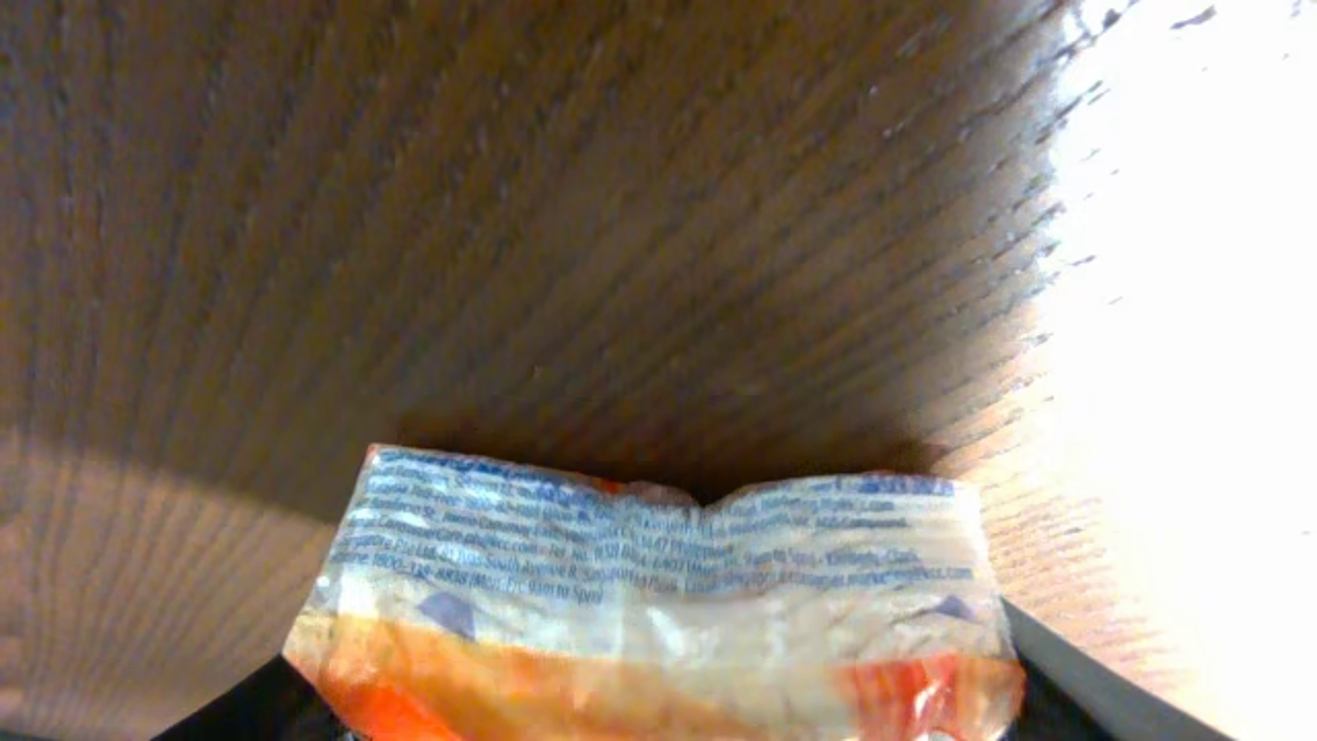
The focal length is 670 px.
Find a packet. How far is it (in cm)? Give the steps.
Location: (546, 606)
Opposite edges: (311, 593), (997, 593)
Size in pixels = 997 - 311 = 686 px
Actual size: about 6.8 cm
Depth = focal length * actual size / size in pixels = 670 * 6.8 / 686 = 6.6 cm
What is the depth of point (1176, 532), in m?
0.09
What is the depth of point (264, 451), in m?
0.09
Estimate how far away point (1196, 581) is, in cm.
9.5
